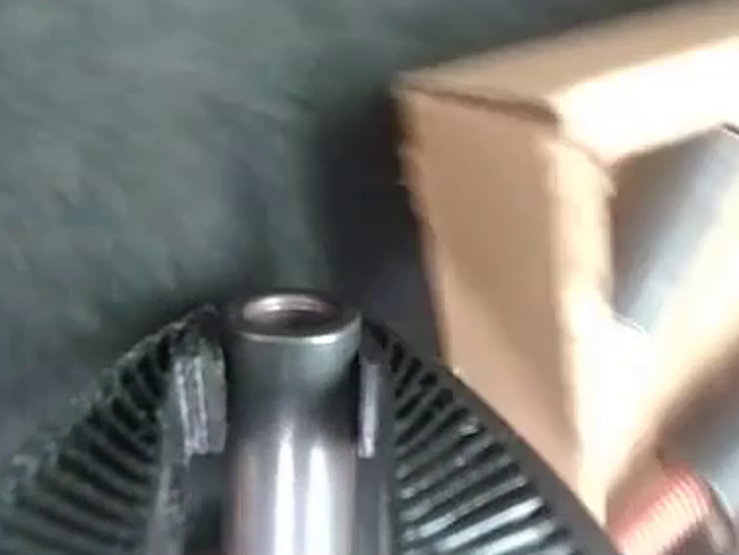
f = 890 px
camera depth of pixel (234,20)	14.3 cm.
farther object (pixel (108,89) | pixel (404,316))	Pixel (404,316).
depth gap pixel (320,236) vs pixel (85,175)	2.4 cm.
